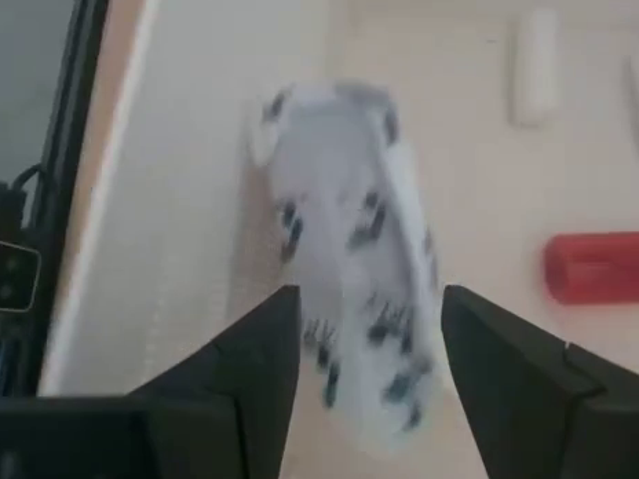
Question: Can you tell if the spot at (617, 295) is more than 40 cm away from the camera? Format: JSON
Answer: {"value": false}

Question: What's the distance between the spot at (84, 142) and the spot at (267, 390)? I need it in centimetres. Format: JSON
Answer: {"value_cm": 32.0}

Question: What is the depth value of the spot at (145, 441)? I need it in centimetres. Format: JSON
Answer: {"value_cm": 4.0}

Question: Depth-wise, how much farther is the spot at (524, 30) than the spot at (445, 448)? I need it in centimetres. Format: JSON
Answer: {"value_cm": 4.8}

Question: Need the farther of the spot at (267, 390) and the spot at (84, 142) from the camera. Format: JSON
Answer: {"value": "spot at (84, 142)"}

